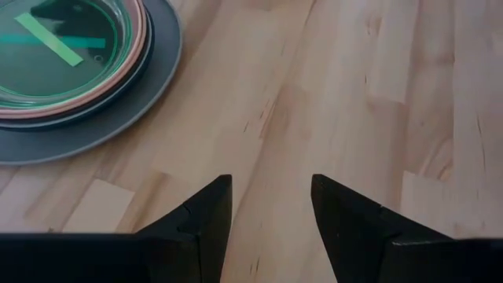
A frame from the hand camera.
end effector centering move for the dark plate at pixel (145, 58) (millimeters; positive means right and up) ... (-124, 49)
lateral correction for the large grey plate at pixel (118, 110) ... left
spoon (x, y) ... Not in this picture.
